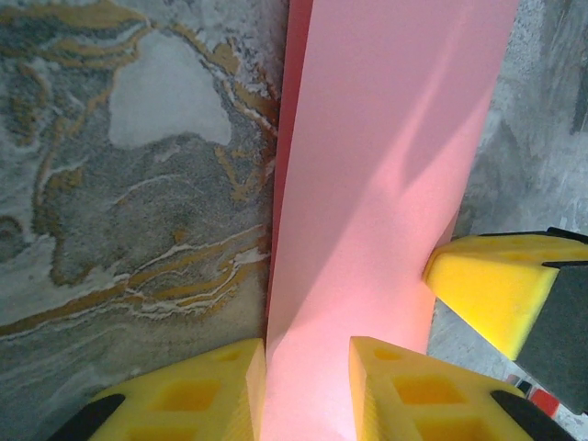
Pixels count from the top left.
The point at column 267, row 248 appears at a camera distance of 8.4 cm.
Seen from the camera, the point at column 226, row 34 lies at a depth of 6.2 cm.
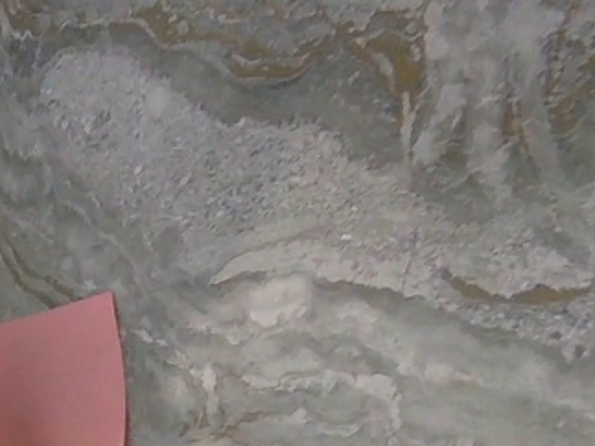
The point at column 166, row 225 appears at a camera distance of 26.2 cm.
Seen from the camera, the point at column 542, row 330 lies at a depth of 20.0 cm.
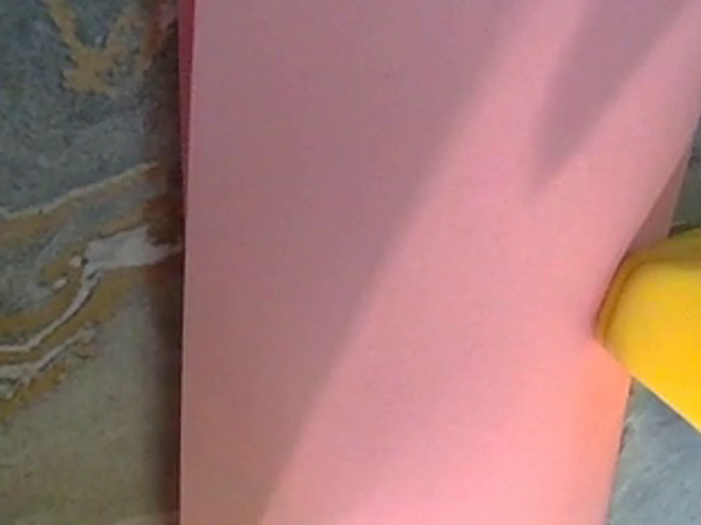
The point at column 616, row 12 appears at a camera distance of 11.8 cm.
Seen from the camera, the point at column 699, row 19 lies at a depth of 13.5 cm.
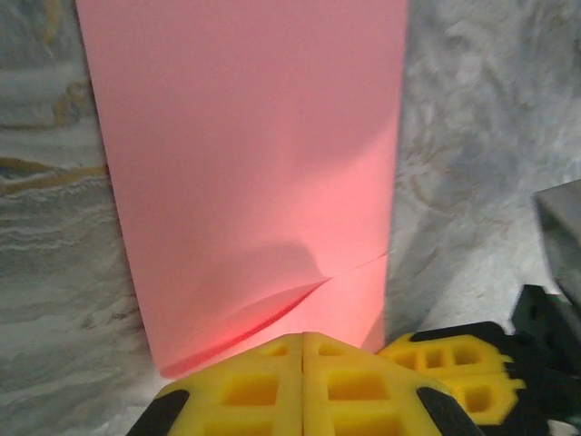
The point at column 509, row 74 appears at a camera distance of 19.3 cm.
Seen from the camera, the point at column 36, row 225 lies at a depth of 6.8 cm.
